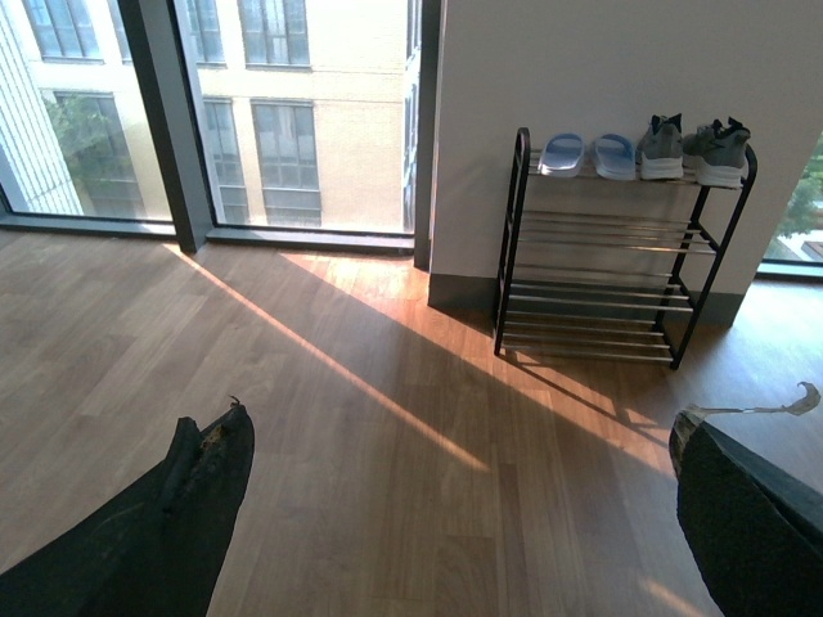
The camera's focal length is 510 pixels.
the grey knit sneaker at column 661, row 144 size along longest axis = 0.13m
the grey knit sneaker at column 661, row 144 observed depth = 1.00m
